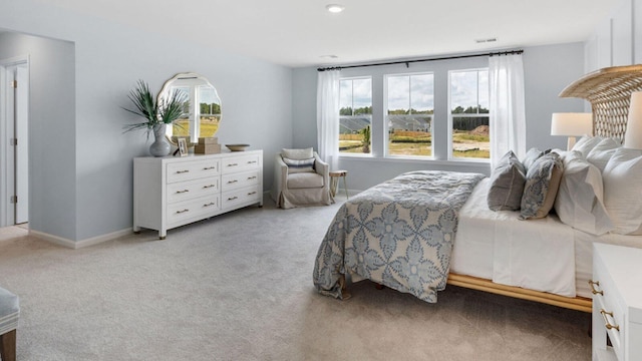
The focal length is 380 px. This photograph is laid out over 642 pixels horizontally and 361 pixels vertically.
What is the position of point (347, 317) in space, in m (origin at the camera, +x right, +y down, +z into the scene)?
(0.17, 0.85, 2.35)

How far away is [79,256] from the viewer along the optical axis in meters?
3.55

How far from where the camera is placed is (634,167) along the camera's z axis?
1932mm

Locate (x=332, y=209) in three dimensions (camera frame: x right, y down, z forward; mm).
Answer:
(170, 422, 5586)

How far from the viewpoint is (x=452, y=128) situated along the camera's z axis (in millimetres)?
6090

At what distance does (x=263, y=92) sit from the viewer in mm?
6426

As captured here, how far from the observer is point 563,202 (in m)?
2.13

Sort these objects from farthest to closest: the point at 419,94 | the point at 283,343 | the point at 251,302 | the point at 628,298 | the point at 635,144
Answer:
the point at 419,94 → the point at 251,302 → the point at 283,343 → the point at 635,144 → the point at 628,298

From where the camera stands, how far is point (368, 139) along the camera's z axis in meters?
6.80

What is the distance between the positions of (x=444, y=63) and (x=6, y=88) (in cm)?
590

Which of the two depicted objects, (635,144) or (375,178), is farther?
(375,178)

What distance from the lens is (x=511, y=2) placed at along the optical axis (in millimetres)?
3455

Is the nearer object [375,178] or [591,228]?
[591,228]

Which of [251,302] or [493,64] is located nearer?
[251,302]

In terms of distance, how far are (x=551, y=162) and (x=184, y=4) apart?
10.8ft

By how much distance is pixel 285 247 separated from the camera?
380cm

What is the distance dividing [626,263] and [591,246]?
1.73ft

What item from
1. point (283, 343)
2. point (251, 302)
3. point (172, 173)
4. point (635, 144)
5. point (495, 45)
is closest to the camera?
point (635, 144)

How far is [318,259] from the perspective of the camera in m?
2.65

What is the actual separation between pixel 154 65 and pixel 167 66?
0.18 meters

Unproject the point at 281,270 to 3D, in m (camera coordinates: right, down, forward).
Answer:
(-0.33, 0.75, 3.16)

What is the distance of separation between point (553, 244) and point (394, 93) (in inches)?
190

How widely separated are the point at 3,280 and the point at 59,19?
237 centimetres
